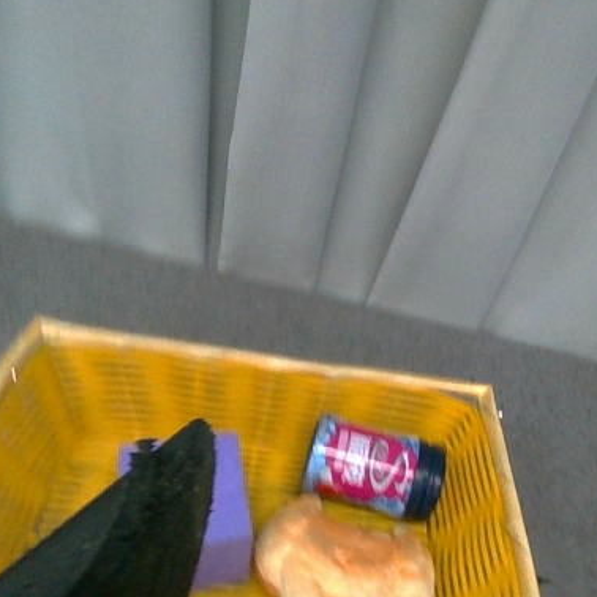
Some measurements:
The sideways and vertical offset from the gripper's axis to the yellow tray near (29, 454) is 20.2 centimeters to the left and 15.8 centimeters down.
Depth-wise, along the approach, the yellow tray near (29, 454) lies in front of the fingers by 17.9 centimeters.
